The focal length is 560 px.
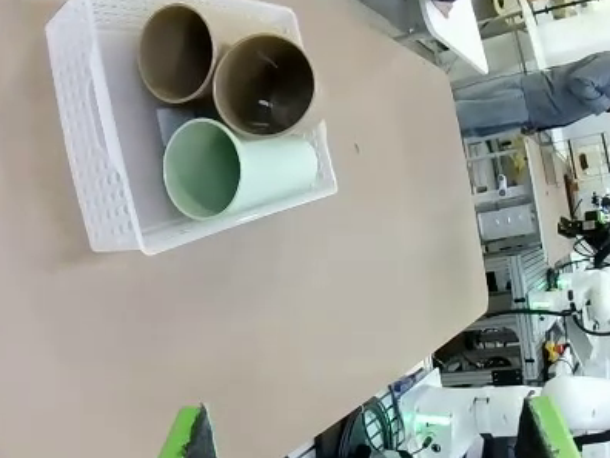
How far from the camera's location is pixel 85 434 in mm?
411

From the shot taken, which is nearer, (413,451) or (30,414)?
(30,414)

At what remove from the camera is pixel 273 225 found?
0.741 meters

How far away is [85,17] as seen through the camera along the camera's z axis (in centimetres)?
41.3

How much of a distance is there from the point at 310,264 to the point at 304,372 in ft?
0.520

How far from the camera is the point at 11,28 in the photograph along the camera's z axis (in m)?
0.416

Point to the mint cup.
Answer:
[236,168]

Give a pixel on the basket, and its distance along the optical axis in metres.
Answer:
[91,121], 0.431 metres

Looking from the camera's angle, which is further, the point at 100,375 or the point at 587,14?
the point at 587,14

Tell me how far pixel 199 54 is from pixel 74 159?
0.506ft

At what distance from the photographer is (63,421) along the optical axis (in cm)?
39.7

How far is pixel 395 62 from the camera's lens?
1.402m

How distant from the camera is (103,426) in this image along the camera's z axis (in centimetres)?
42.9

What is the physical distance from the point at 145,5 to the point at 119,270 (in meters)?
0.260

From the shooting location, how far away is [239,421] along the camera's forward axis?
1.939 feet

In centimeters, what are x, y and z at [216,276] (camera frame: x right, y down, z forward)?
(-9.8, 5.2, 61.0)

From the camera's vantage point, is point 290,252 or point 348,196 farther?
point 348,196

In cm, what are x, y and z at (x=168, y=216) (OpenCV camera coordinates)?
(-12.8, -1.2, 51.5)

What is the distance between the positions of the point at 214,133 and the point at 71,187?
0.441 ft
